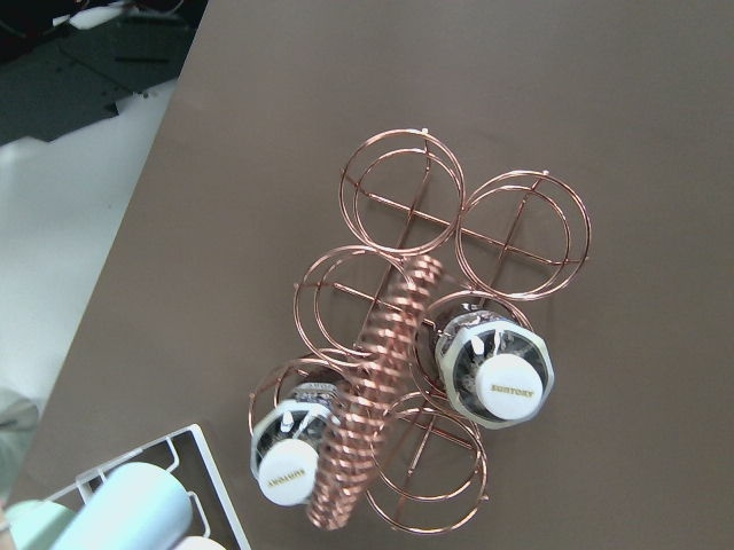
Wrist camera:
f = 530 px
Query: What's the as-the-crow-flies distance from pixel (320, 196) to pixel (379, 495)? I need it in cm. Answer in JSON.
Result: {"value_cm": 28.0}
Query: Guess how far pixel (694, 235) is from the lens. I need it in cm. Answer in JSON.
Result: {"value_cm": 44.5}
Query: How far do you reckon pixel (127, 415) is from pixel (413, 158)? I need it in cm. Answer in JSON.
Result: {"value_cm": 37.3}
